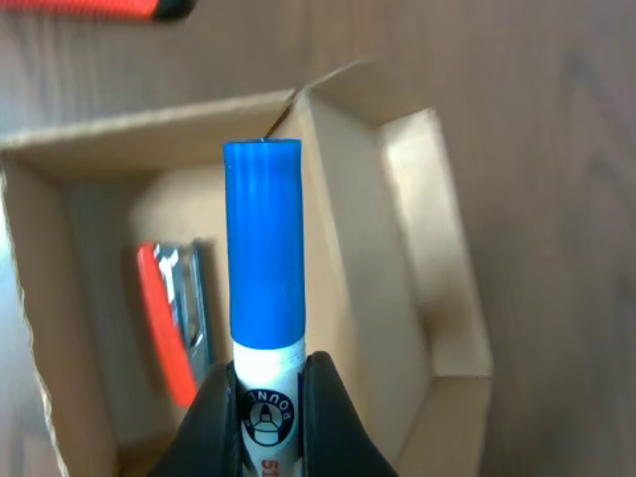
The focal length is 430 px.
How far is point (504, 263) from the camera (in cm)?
35.1
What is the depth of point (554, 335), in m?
0.357
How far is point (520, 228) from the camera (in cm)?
35.7
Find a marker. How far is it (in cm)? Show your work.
Pixel: (263, 160)
Edges: (231, 309), (304, 307)
Size in pixels = sqrt((304 - 231)^2 + (309 - 307)^2) = 73 px
Physical size ≈ 1.4 cm
Depth = focal length * physical size / size in pixels = 430 * 1.4 / 73 = 8.2 cm
